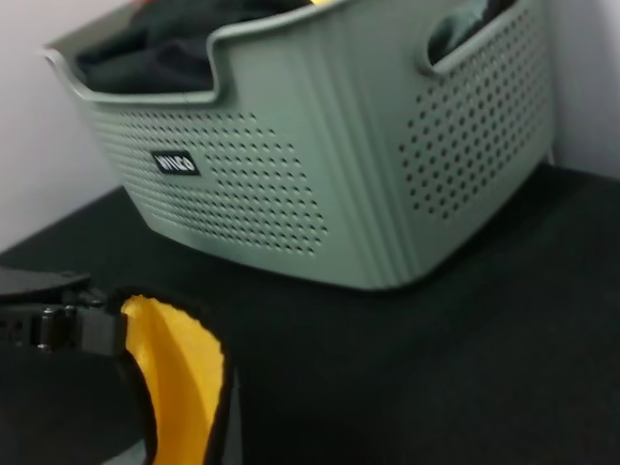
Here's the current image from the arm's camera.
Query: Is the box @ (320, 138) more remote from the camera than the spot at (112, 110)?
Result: No.
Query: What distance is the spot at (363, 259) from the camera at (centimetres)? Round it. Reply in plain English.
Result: Looking through the camera, the spot at (363, 259) is about 43 centimetres away.
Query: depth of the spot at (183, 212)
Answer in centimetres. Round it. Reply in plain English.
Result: The spot at (183, 212) is at a depth of 53 centimetres.
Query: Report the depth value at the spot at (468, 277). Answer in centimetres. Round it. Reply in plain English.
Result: The camera is separated from the spot at (468, 277) by 43 centimetres.
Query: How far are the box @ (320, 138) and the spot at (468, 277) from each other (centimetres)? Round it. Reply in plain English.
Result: Between the box @ (320, 138) and the spot at (468, 277), the distance is 14 centimetres.
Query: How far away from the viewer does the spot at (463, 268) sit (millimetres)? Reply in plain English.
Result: In camera coordinates, the spot at (463, 268) has a depth of 444 millimetres.
